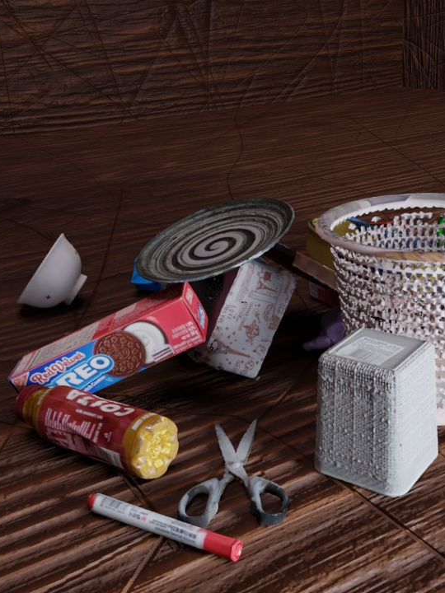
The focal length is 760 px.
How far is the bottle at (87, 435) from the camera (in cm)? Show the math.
Edge pixels: (18, 394), (175, 457)
Actual span across the view ≈ 16.0 cm
Apparent span = √((175 − 18)² + (457 − 394)²) = 169 px
Distance = focal length × actual span ÷ apparent span = 760 × 16.0 ÷ 169 = 72.0 cm
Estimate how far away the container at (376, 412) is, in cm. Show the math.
Edge pixels: (376, 331), (377, 493)
Actual span across the view ≈ 14.3 cm
Apparent span = √((377 − 376)² + (493 − 331)²) = 162 px
Distance = focal length × actual span ÷ apparent span = 760 × 14.3 ÷ 162 = 67.1 cm
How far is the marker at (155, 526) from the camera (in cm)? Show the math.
Edge pixels: (87, 498), (241, 552)
Actual span across the view ≈ 13.0 cm
Apparent span = √((241 − 87)² + (552 − 498)²) = 163 px
Distance = focal length × actual span ÷ apparent span = 760 × 13.0 ÷ 163 = 60.6 cm
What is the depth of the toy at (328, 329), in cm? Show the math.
Edge pixels: (338, 307), (307, 351)
Actual span across the view ≈ 6.6 cm
Apparent span = √((338 − 307)² + (351 − 307)²) = 54 px
Distance = focal length × actual span ÷ apparent span = 760 × 6.6 ÷ 54 = 92.9 cm
